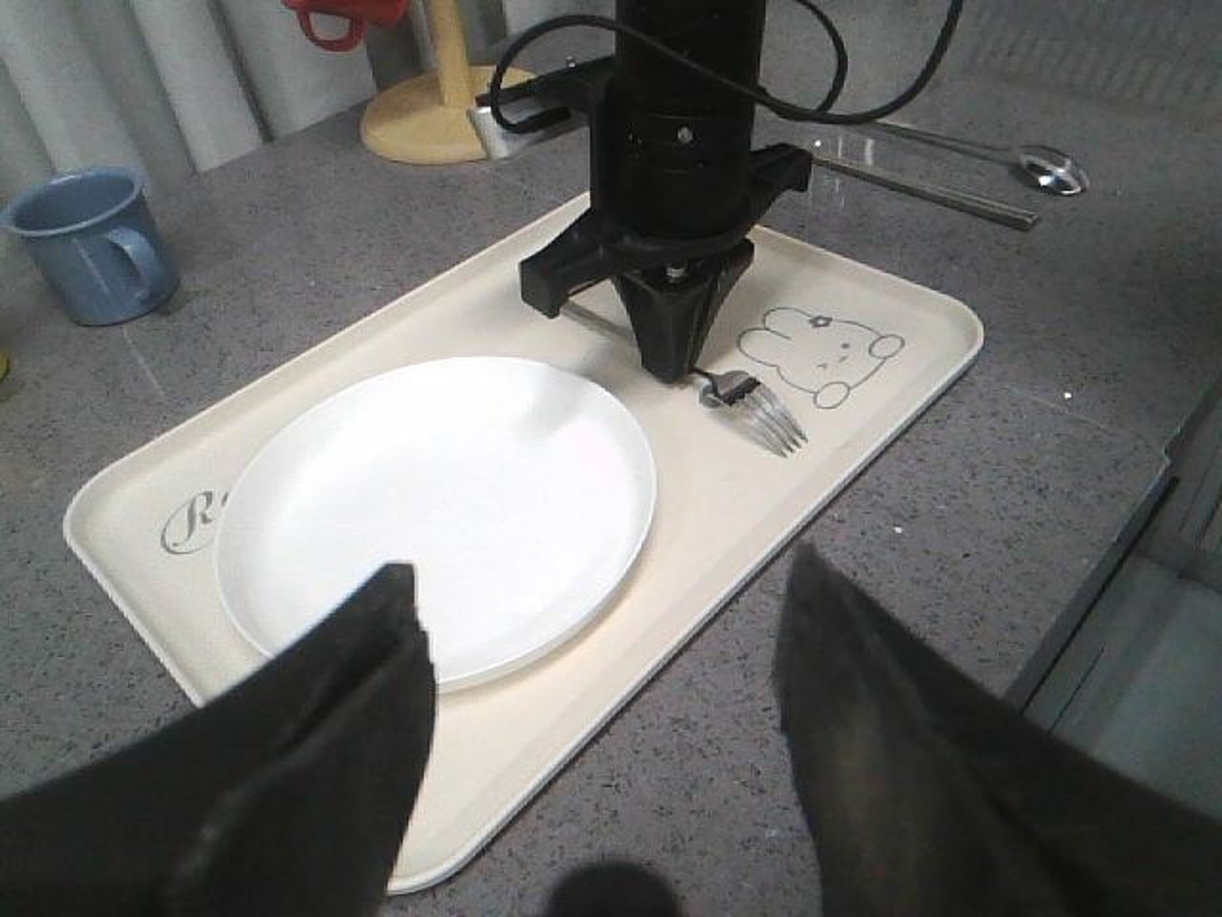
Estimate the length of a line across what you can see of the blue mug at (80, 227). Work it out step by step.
Actual span ~ 9.4 cm
Endpoints: (61, 174), (115, 321)
Span in the image = sqrt((115 - 61)**2 + (321 - 174)**2) = 157 px
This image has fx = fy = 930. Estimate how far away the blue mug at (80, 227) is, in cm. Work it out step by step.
Distance = focal length * actual span / span in the image = 930 * 9.4 / 157 = 55.7 cm
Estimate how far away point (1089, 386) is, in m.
0.43
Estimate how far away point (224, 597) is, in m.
0.36
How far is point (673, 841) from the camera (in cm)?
29.8
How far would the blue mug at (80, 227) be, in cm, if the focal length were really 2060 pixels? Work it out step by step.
Distance = focal length * actual span / span in the image = 2060 * 9.4 / 157 = 123.3 cm
